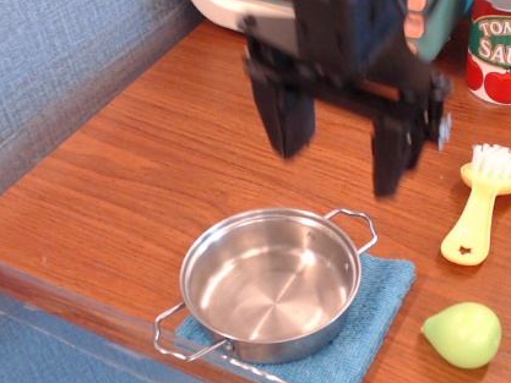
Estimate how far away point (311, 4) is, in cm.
28.4
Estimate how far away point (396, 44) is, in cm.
30.9
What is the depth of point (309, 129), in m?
0.366
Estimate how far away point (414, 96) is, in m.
0.303
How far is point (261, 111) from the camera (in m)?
0.342
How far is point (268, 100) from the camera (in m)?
0.333
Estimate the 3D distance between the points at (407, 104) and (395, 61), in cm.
1.8
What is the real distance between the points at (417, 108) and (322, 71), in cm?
4.1
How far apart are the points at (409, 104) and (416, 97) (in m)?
0.005
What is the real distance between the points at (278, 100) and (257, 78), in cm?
1.3
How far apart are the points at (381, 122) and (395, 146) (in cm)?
1.1
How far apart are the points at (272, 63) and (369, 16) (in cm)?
5.7
